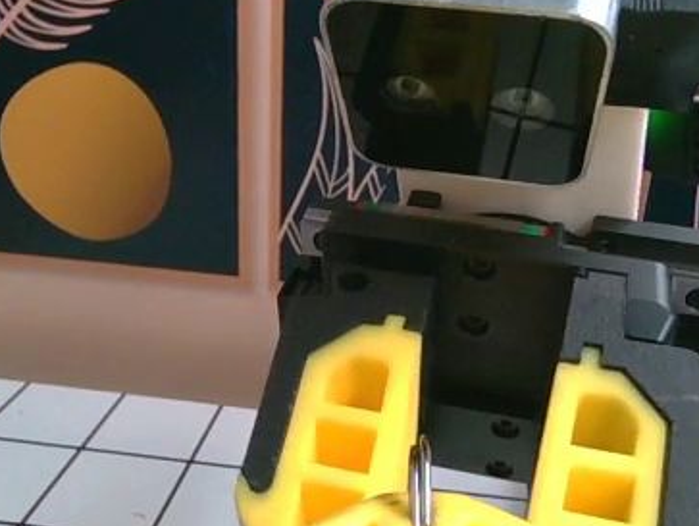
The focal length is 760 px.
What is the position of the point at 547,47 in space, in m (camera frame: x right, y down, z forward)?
(0.030, -0.032, 0.111)

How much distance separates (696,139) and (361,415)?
0.535 ft

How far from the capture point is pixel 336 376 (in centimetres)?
13.7

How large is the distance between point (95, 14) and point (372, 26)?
2.235 feet

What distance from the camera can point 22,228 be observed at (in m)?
0.82

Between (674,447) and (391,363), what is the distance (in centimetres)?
5.0

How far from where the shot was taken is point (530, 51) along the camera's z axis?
11.3 cm

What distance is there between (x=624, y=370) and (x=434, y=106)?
0.186 ft

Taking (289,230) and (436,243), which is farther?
(289,230)

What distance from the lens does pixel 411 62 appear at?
0.403 ft

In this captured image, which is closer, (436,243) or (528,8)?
(528,8)

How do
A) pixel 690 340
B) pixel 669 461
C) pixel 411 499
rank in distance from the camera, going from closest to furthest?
pixel 411 499 < pixel 669 461 < pixel 690 340

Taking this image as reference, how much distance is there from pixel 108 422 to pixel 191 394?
119mm

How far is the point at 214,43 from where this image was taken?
71.6 centimetres

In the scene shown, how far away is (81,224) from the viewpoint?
31.71 inches

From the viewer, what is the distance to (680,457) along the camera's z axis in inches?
4.73

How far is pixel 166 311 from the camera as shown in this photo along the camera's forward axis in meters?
0.82

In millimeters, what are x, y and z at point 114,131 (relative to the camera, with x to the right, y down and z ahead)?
(-229, -129, 764)

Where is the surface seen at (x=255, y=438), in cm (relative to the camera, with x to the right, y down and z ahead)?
(-1.6, 2.9, 13.0)

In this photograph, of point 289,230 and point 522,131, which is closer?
point 522,131

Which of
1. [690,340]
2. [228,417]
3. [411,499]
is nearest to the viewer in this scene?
[411,499]

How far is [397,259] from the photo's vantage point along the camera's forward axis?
15.7 centimetres
